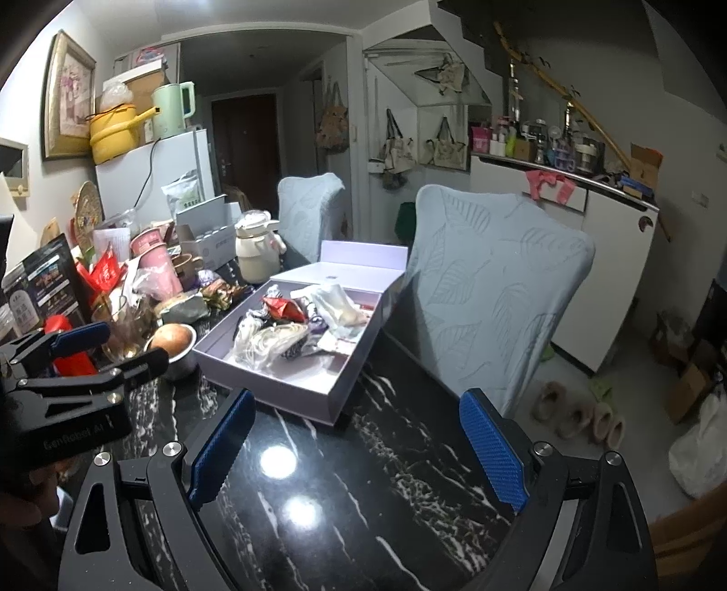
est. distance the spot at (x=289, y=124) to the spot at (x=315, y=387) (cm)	379.4
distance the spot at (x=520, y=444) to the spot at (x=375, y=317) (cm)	35.4
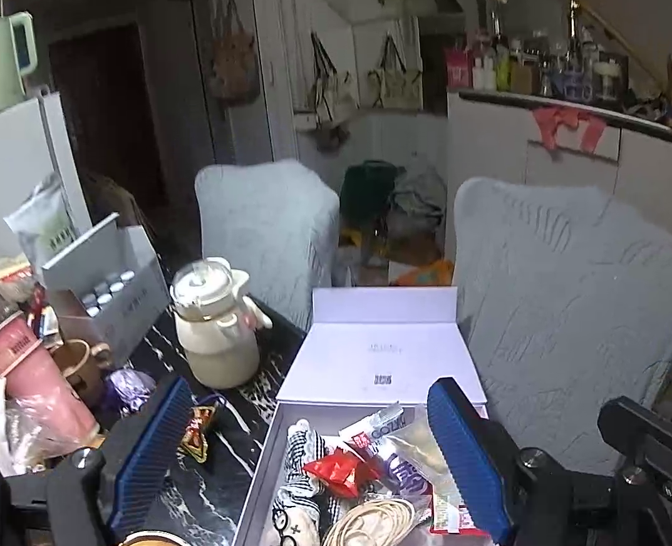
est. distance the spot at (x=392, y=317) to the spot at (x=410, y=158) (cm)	178.2
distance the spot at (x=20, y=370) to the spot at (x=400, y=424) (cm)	42.0
